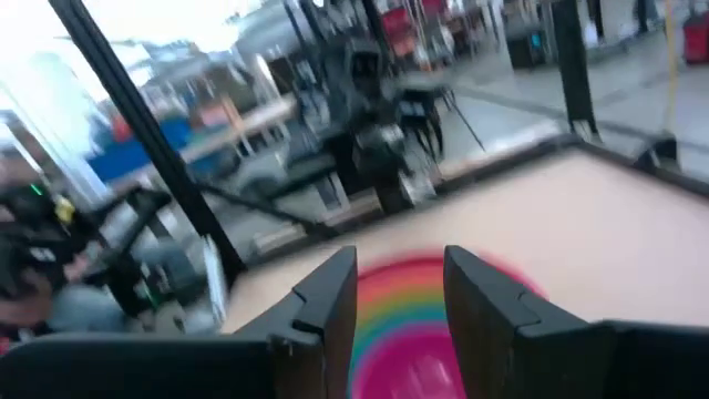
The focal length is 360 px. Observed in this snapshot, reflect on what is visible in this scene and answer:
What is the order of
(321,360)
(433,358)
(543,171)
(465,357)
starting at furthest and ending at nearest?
(543,171)
(433,358)
(465,357)
(321,360)

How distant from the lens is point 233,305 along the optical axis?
2.243 ft

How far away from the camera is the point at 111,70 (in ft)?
1.959

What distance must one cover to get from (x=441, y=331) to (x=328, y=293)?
1.020 feet

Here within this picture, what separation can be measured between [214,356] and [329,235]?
0.725m

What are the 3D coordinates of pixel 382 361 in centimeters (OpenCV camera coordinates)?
(2.9, 15.6, 34.6)

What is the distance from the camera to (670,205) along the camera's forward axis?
18.76 inches

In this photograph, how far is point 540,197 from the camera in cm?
60.8

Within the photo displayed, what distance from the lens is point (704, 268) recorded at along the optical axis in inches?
14.91

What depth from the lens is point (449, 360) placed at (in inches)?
13.06

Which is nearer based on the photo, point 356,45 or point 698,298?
point 698,298

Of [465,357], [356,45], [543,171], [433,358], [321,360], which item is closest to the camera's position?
[321,360]

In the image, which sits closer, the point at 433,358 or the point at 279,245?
the point at 433,358

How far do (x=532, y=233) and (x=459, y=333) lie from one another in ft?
1.667

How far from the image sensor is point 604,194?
551mm

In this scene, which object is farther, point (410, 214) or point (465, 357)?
point (410, 214)

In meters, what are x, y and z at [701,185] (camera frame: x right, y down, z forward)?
(0.456, -0.020, 0.464)

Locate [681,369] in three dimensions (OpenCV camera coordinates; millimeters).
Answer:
(32, 16, 35)

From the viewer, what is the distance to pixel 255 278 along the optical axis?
0.742 meters

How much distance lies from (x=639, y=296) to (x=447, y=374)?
23.4 centimetres

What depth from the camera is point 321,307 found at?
0.219 ft

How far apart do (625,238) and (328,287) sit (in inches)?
20.55

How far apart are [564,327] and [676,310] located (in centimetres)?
41.8
